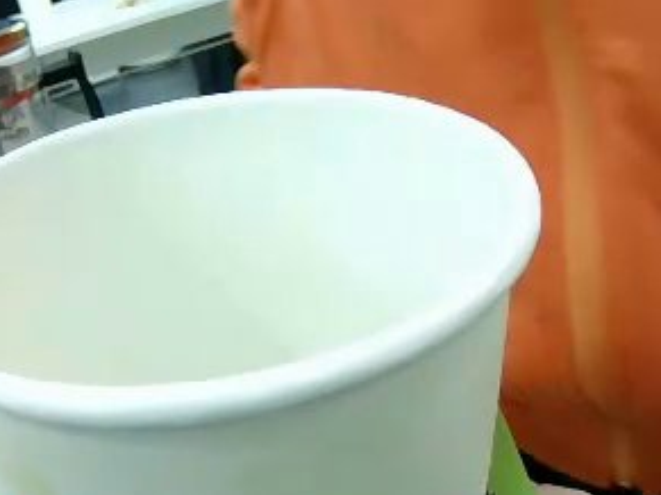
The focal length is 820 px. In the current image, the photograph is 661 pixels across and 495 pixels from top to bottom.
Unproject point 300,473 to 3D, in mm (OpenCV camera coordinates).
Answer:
(-2, 21, 76)

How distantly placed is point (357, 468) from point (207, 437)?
0.053 ft

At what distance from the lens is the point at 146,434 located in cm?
7.1

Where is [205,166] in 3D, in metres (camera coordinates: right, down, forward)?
(-0.021, -0.014, 0.138)

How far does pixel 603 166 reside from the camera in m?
0.249

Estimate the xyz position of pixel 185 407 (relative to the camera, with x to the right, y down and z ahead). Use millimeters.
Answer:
(-12, 14, 69)

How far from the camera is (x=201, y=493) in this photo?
7.5 centimetres

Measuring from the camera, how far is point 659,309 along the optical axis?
0.253 metres

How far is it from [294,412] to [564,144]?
8.05 inches

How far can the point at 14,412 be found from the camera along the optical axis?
0.235ft

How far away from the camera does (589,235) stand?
0.259 metres

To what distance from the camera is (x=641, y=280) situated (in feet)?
0.831

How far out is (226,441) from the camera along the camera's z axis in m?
0.072

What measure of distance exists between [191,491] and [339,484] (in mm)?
14

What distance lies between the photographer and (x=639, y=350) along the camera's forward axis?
0.861ft
